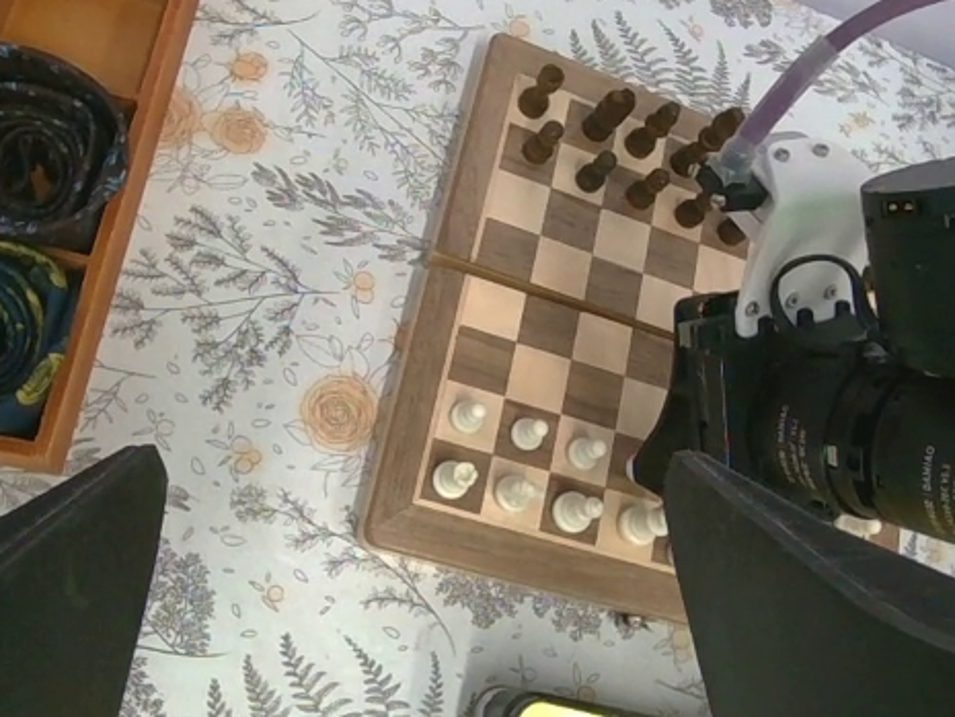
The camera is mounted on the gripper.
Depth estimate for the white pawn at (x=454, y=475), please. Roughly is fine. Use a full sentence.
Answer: The camera is separated from the white pawn at (x=454, y=475) by 42cm.
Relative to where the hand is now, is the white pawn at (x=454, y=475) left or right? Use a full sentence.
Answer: For alignment with the white pawn at (x=454, y=475), the direction of travel is right.
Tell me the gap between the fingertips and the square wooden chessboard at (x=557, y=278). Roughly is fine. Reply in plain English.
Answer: Straight-line range from the fingertips to the square wooden chessboard at (x=557, y=278): 33cm.
